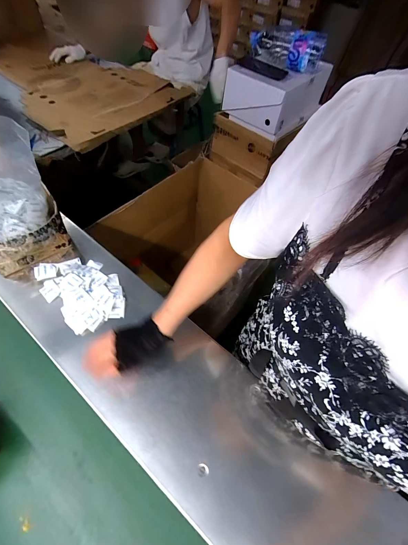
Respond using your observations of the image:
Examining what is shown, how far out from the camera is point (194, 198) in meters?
1.28

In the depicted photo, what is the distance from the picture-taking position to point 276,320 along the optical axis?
27.4 centimetres

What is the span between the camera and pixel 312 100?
912mm

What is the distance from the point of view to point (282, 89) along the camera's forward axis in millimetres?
749

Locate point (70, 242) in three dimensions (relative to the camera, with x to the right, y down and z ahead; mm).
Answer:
(-328, -74, 619)

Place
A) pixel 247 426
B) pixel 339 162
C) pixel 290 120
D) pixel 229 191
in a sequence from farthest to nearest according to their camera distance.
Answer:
pixel 229 191, pixel 290 120, pixel 247 426, pixel 339 162

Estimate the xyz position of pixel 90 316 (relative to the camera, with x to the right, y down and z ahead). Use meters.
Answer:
(-0.234, 0.091, 0.519)

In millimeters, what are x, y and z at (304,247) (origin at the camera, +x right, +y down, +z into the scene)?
(89, -22, 224)

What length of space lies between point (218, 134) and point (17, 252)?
810mm

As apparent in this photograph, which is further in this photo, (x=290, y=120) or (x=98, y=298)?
(x=290, y=120)

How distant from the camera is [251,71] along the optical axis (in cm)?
79.9

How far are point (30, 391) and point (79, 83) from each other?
118.9 cm

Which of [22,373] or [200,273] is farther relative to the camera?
[22,373]

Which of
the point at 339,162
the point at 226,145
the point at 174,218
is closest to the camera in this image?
the point at 339,162

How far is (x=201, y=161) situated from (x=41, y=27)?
1393 millimetres

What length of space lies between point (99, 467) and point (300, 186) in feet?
1.70

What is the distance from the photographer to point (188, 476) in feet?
1.30

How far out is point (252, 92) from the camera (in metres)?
0.79

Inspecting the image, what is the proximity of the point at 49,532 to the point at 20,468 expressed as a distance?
10.7 centimetres

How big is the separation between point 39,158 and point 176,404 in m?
0.88

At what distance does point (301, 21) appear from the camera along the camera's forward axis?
1.98 metres

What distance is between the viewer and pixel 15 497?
0.40 m

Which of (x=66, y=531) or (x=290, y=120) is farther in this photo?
(x=290, y=120)
